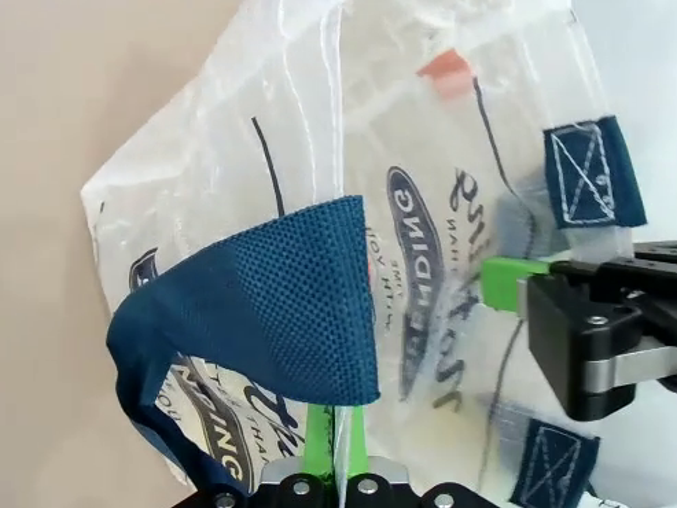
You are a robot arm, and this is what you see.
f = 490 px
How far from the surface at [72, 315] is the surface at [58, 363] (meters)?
About 0.038m apart.
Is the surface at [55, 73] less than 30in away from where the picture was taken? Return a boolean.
True
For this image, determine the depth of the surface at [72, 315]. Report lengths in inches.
Roughly 13.0in.
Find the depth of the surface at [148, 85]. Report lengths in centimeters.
About 36.2cm.
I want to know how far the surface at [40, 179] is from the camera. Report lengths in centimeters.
The surface at [40, 179] sits about 32.3cm away.
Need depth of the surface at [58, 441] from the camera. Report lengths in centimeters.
That's 31.7cm.
